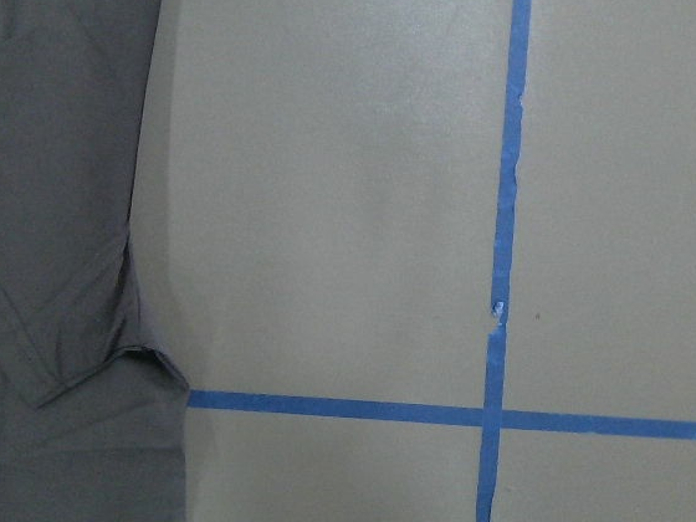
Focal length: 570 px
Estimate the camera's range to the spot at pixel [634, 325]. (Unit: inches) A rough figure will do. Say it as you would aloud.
Thirteen inches
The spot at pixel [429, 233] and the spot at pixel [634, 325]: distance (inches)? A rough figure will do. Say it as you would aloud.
Five inches
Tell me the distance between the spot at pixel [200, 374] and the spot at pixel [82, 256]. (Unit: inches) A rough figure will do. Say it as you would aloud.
Four inches
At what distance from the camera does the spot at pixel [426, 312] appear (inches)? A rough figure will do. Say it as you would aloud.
Twelve inches
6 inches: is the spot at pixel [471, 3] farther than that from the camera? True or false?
True
